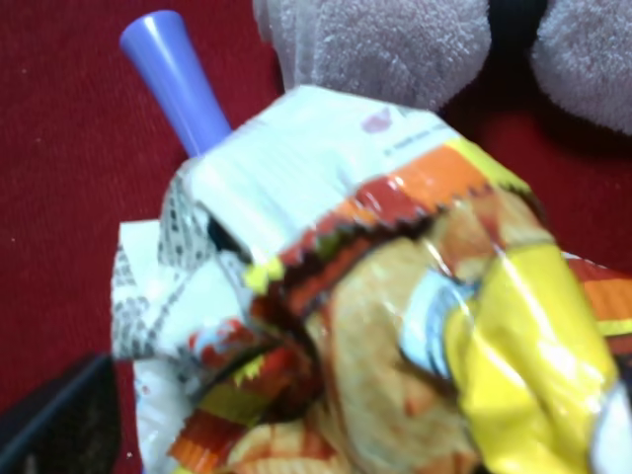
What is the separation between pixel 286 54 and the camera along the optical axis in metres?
0.21

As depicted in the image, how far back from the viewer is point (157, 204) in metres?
0.24

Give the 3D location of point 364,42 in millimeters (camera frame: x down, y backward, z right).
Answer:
(-65, -196, 17)

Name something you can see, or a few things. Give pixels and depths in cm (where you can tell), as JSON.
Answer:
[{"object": "pan handle", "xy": [173, 74], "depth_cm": 20.3}, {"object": "bag", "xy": [395, 327]}]

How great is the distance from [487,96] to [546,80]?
3.1 centimetres

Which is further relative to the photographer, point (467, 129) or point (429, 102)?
point (467, 129)

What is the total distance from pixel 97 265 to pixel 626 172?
8.24 inches

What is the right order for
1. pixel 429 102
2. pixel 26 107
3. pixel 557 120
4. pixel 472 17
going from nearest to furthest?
pixel 472 17 → pixel 429 102 → pixel 557 120 → pixel 26 107

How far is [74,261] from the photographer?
24.1 cm

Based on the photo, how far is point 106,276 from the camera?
23.7 centimetres

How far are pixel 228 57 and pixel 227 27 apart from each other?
16 mm

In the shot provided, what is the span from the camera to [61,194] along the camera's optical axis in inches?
9.90

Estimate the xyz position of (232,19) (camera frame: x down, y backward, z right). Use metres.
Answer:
(-0.100, -0.271, -0.037)

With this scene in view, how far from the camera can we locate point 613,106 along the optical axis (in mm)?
213

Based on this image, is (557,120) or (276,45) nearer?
(276,45)

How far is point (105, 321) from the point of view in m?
0.23

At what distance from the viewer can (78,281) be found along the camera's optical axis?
23.8cm
